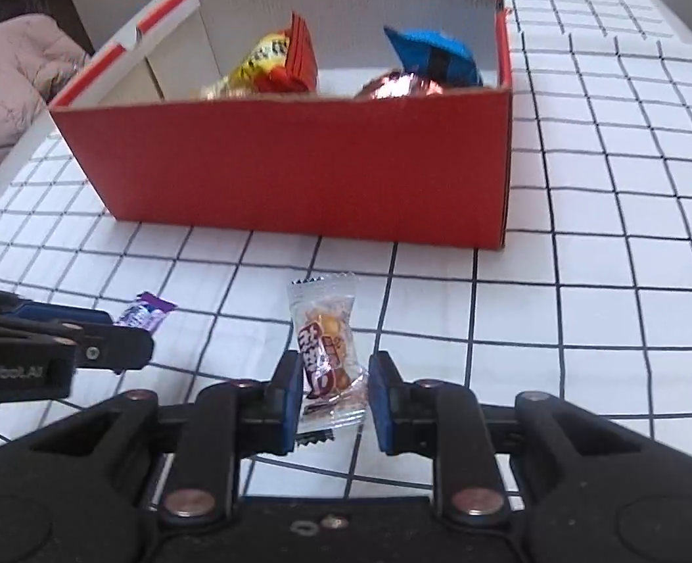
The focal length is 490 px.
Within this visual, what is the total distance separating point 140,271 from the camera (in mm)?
312

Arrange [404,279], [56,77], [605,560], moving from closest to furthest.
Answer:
1. [605,560]
2. [404,279]
3. [56,77]

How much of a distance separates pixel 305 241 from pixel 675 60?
1.312 feet

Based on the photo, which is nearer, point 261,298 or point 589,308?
point 589,308

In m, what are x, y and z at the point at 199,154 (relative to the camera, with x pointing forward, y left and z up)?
(0.261, 0.083, 0.071)

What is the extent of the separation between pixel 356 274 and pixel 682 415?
0.644 feet

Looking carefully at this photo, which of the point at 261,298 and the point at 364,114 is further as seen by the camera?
the point at 261,298

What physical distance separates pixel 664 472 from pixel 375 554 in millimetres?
45

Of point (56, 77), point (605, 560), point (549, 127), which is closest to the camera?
point (605, 560)

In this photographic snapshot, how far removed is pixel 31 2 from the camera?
2.363 metres

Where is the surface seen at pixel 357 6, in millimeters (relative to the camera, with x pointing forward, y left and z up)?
(369, -10, 232)

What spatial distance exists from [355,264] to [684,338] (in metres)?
0.195

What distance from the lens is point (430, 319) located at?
256mm

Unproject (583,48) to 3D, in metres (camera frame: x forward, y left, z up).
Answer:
(0.389, -0.229, 0.218)

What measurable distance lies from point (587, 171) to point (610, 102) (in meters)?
0.097

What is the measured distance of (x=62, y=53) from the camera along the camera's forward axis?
0.931 m

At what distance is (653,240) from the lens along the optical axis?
257 millimetres

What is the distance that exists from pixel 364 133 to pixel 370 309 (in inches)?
3.76

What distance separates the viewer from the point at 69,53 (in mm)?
942

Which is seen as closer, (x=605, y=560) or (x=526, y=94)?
(x=605, y=560)

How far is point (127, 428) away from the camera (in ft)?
0.252

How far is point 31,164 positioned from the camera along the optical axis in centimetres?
43.5

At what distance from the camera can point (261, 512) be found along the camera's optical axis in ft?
0.191
